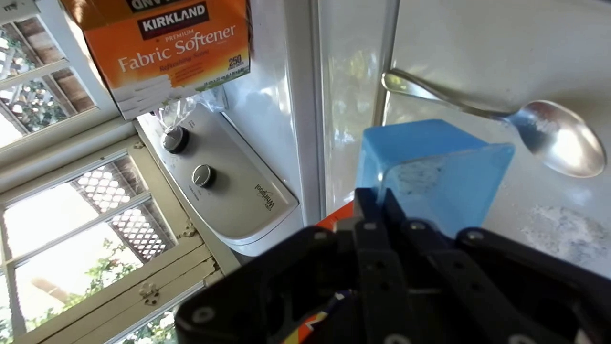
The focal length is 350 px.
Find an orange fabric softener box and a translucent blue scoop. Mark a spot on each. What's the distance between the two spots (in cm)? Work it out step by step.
Orange fabric softener box: pixel (168, 44), depth ≈ 40.2 cm
Translucent blue scoop: pixel (425, 160), depth ≈ 15.1 cm
Difference across the image ≈ 25.4 cm
Depth difference = 40.2 − 15.1 = 25.1 cm
Distance = √(difference across the image² + depth difference²) = √(25.4² + 25.1²) = 35.7 cm
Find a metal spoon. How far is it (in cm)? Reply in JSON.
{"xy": [561, 140], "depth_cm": 17.6}
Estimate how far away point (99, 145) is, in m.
1.302
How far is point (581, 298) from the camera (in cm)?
9.3
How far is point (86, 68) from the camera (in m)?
1.192
